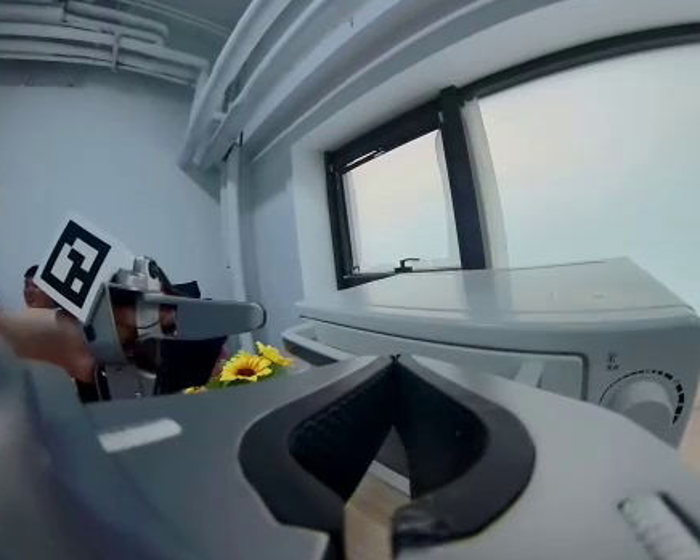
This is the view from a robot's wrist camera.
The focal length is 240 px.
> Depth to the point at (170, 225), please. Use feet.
5.6 ft
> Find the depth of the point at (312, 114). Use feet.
3.8 ft
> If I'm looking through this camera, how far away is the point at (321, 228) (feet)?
5.0 ft
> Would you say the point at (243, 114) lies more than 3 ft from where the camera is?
Yes
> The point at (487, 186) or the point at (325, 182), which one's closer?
The point at (487, 186)
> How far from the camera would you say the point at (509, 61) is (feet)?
1.9 ft
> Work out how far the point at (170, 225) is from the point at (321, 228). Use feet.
4.1 ft
